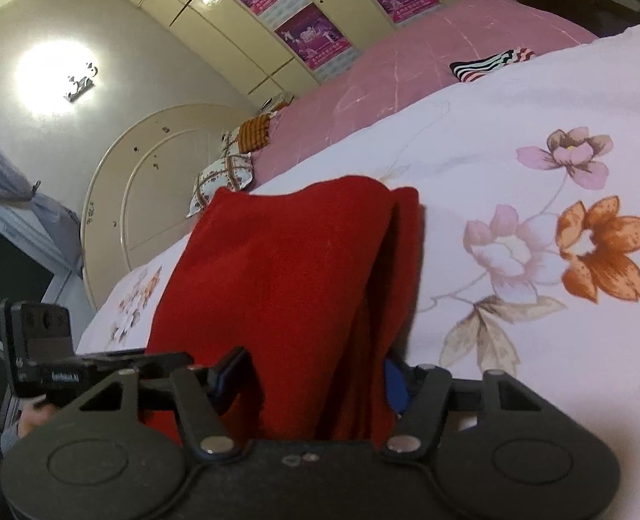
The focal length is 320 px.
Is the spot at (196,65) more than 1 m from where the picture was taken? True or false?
True
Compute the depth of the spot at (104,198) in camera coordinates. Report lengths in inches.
51.6 in
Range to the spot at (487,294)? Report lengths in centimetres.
15.0 cm
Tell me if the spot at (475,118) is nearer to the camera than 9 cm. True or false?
False
